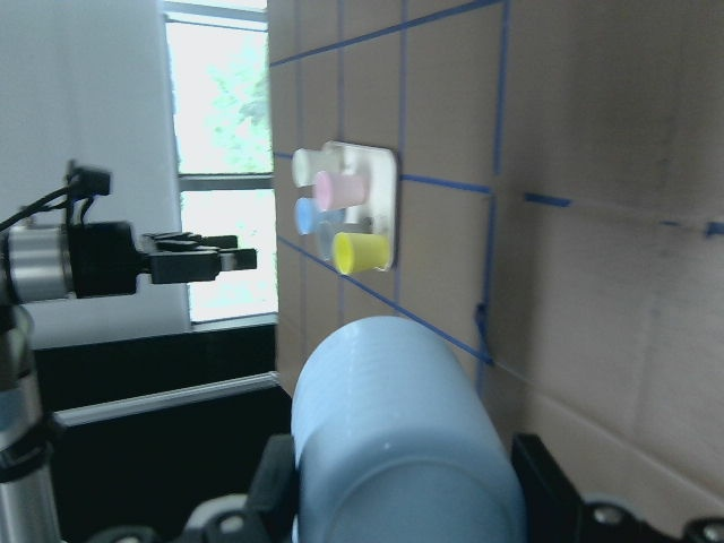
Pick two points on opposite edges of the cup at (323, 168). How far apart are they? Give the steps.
Actual span ≈ 10.3 cm
Opposite edges: (292, 168), (341, 168)
Span in pixels = 341 − 292 = 49 px
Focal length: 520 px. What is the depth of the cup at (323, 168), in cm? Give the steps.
Depth = focal length × actual span / span in pixels = 520 × 10.3 / 49 = 109.3 cm
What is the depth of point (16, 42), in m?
2.015
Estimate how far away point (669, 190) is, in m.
0.483
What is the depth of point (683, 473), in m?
0.499
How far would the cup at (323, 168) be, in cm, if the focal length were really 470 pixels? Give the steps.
Depth = focal length × actual span / span in pixels = 470 × 10.3 / 49 = 98.8 cm
